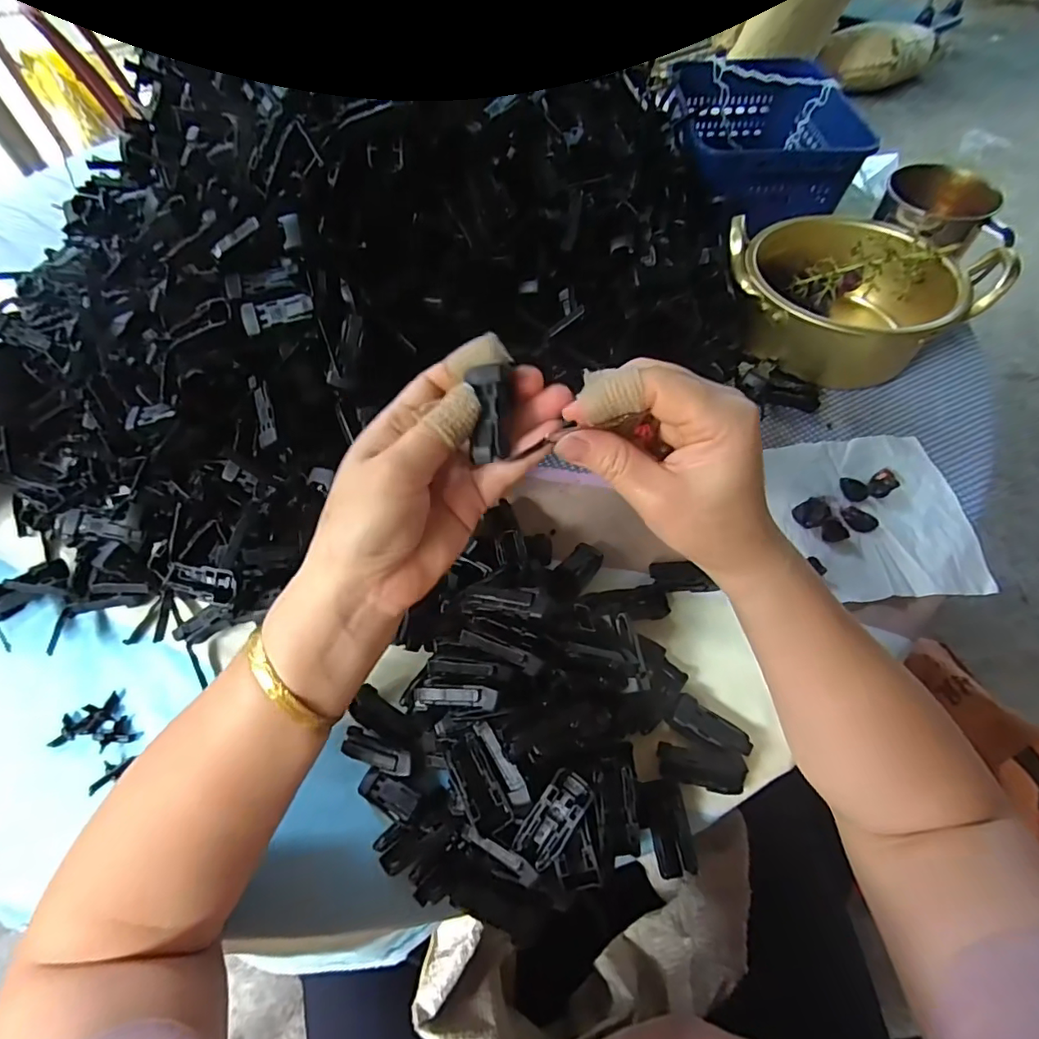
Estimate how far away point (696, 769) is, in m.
0.297
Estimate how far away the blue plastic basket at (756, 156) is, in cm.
61.2
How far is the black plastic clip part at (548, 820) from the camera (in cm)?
26.7
